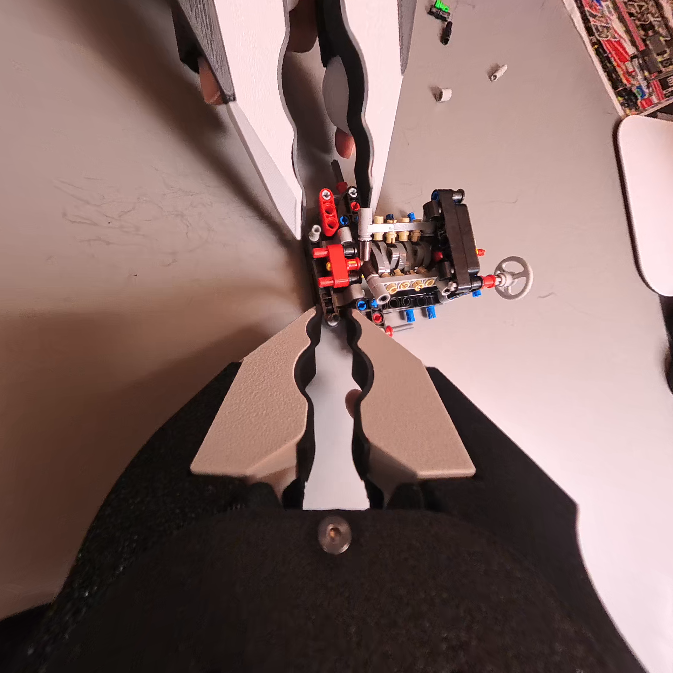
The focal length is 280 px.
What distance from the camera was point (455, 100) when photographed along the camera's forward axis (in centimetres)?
21.6

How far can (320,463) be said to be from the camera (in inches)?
6.45

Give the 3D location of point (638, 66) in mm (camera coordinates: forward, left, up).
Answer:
(273, -292, 260)

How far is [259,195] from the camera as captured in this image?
0.172 metres

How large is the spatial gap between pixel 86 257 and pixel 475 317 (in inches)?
9.28

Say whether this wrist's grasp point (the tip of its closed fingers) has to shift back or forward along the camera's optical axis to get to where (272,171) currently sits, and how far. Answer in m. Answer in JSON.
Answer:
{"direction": "back", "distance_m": 0.022}

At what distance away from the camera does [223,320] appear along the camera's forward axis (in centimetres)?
16.0

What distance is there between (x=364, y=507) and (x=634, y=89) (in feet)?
1.442

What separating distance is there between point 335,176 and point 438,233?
7.4 cm

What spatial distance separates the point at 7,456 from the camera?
0.130m

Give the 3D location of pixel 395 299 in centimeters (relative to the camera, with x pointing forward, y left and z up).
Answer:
(16.1, -3.3, 2.1)

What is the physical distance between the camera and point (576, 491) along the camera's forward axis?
20.4 centimetres

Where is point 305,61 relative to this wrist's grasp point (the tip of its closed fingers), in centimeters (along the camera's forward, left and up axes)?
(3.6, 2.1, 16.9)

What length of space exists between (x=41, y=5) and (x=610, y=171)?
1.360ft

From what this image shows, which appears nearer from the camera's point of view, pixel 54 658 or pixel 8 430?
pixel 54 658

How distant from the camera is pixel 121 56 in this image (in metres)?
0.161

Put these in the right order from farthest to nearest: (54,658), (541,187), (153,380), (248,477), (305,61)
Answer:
(541,187), (305,61), (153,380), (248,477), (54,658)

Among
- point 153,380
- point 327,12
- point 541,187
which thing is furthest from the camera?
point 541,187

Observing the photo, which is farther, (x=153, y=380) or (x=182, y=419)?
(x=153, y=380)

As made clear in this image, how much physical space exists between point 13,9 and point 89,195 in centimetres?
10.7

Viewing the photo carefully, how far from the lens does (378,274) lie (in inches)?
5.98

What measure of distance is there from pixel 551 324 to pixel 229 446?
243mm

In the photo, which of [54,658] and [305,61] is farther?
[305,61]

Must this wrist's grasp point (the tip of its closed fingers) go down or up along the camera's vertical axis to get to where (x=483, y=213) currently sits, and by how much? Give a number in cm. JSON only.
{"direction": "up", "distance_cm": 7.8}

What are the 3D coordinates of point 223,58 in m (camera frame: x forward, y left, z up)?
(0.103, 0.041, 0.102)

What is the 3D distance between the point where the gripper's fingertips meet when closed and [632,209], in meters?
0.289

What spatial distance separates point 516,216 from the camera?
21.8cm
